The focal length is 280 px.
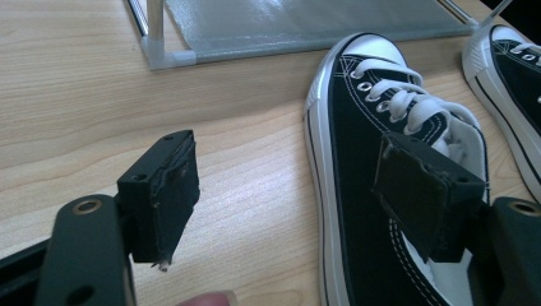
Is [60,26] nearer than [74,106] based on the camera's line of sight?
No

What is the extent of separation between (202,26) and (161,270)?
20.9 cm

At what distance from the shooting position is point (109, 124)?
17.6 cm

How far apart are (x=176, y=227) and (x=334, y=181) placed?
11.4 cm

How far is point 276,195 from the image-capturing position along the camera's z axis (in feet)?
0.595

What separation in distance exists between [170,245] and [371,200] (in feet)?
0.397

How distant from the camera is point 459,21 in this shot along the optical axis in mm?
432

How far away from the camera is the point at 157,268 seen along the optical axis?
141 millimetres

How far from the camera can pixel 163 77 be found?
0.686 feet

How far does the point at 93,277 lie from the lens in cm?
4.9

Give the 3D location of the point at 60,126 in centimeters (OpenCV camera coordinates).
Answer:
(-12.8, -1.6, 16.7)

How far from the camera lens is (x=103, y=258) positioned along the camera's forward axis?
0.175 ft

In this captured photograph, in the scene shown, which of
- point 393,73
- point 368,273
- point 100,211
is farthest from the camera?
point 393,73

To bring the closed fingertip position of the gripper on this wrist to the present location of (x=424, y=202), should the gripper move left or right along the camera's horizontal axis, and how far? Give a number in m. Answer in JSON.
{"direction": "right", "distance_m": 0.039}

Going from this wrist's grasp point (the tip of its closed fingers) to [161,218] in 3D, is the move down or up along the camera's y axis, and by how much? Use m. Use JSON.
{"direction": "down", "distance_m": 0.022}

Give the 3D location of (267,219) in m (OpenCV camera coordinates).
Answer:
(-0.002, 0.041, 0.171)

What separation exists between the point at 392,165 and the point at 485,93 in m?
0.301

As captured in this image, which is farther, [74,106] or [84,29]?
[84,29]

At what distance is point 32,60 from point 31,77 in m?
0.015

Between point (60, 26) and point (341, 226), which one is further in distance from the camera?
point (60, 26)

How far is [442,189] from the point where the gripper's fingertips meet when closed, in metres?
0.056

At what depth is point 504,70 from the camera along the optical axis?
0.956 feet

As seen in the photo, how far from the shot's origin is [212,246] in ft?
0.504

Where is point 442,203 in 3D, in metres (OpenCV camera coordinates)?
(0.044, 0.013, 0.071)

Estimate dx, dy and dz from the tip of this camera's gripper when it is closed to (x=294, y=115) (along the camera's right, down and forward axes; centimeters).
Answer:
(1.4, -2.6, 11.7)

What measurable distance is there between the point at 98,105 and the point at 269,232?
0.139 meters

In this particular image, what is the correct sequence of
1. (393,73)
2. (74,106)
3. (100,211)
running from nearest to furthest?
(100,211) → (74,106) → (393,73)
